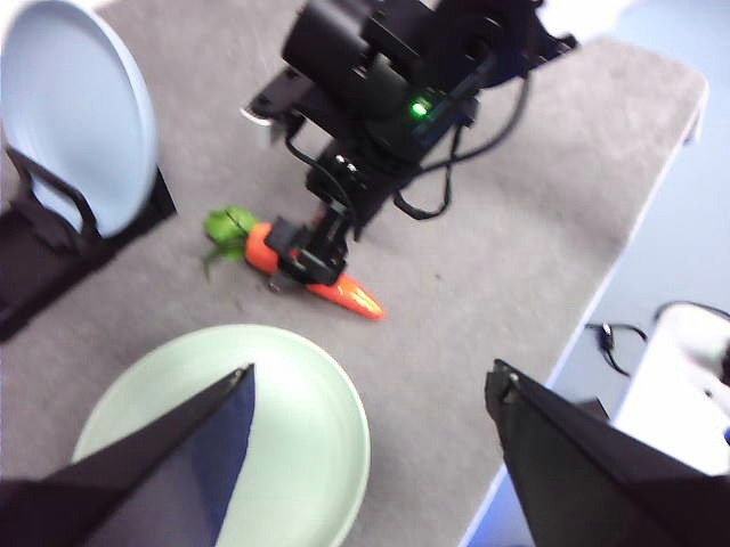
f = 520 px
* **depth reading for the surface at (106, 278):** 472 millimeters.
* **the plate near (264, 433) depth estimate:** 384 millimeters.
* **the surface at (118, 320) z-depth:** 448 millimeters.
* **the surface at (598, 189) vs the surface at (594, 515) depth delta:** 469 millimeters.
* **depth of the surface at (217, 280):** 473 millimeters.
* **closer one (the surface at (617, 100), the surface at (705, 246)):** The surface at (617, 100).
